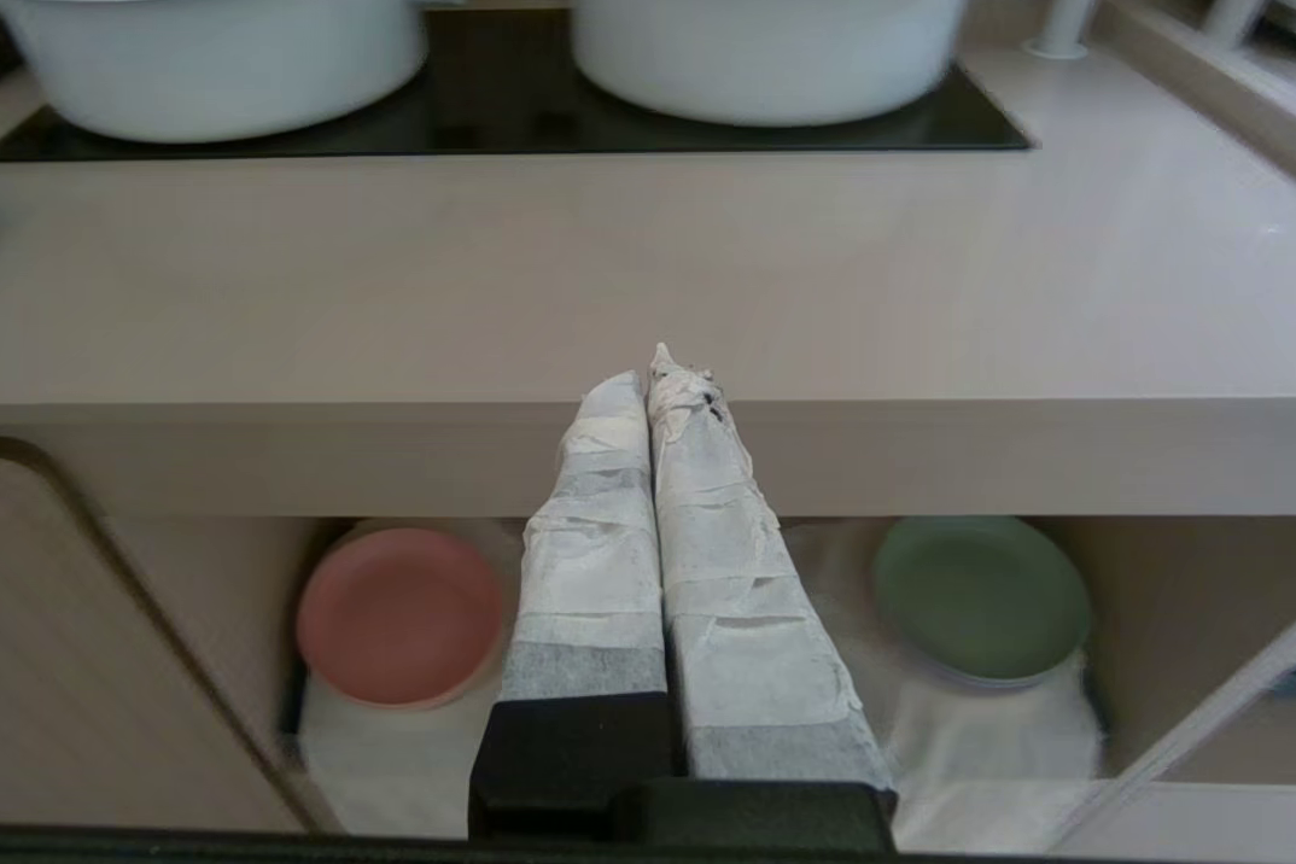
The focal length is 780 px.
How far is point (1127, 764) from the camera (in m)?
0.685
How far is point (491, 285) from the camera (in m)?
0.457
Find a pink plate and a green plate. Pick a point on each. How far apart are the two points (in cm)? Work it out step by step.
Pink plate: at (401, 616), depth ≈ 76.9 cm
Green plate: at (981, 596), depth ≈ 75.6 cm
Difference across the image ≈ 56.9 cm
Depth difference = 76.9 - 75.6 = 1.3 cm
Distance = √(difference across the image² + depth difference²) = √(56.9² + 1.3²) = 56.9 cm
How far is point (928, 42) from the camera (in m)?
0.573
